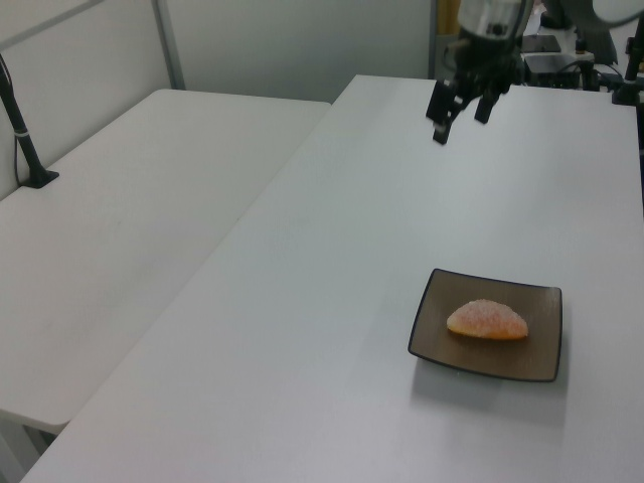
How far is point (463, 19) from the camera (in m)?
0.775
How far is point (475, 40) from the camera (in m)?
0.783
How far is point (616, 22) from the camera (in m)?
0.662
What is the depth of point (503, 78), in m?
0.888
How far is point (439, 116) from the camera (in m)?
0.836
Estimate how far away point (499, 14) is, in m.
0.740
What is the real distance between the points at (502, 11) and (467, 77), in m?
0.104
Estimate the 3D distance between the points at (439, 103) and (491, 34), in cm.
11.0
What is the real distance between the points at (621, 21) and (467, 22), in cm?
18.1
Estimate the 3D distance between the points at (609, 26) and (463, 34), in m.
0.182
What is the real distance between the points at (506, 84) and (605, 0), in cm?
25.7
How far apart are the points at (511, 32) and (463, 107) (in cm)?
11.9
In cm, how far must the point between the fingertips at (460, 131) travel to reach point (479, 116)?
4.5
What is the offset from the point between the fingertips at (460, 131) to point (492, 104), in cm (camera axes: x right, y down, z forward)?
4.6, -3.9, -0.9
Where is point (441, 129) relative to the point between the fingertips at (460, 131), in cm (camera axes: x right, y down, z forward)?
-3.8, 0.6, -4.9
